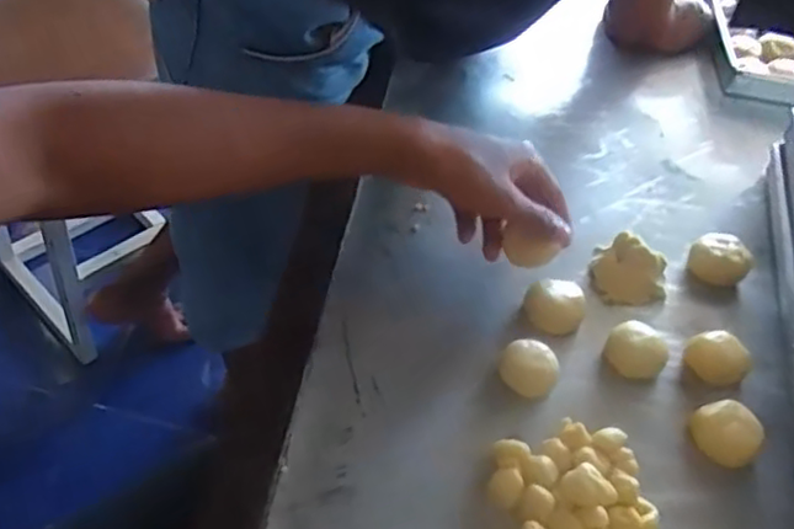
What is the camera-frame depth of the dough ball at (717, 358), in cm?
52.1
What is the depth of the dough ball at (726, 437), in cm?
48.4
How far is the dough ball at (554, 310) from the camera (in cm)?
54.0
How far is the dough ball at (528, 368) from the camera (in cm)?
50.2
